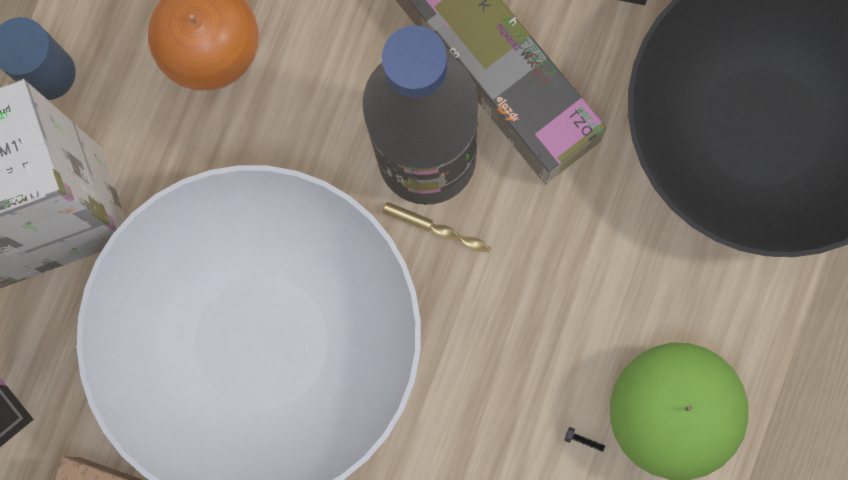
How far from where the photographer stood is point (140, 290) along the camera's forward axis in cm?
92.4

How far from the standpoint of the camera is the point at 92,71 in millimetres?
968

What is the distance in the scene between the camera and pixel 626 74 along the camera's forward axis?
0.959 m

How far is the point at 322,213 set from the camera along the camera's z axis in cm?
91.8

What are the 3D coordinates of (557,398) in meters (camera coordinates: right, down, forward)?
(0.079, 0.093, 0.932)

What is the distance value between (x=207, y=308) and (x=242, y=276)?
0.092ft

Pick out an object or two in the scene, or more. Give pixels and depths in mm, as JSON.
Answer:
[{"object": "bowl", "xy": [748, 121], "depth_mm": 949}, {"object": "bottle", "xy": [422, 117], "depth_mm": 778}]

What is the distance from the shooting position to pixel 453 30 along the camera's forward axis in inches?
36.34

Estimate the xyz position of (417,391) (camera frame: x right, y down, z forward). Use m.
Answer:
(-0.004, 0.090, 0.935)

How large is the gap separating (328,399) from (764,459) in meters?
0.852

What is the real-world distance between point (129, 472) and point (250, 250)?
0.149 metres

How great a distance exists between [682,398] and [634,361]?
4.2 cm

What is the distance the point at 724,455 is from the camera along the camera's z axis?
2.855 ft

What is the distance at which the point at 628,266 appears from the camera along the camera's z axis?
3.091ft

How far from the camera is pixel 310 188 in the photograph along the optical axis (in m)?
0.903

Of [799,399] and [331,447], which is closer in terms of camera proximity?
[331,447]

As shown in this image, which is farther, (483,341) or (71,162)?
(483,341)

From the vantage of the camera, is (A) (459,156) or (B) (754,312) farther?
(B) (754,312)
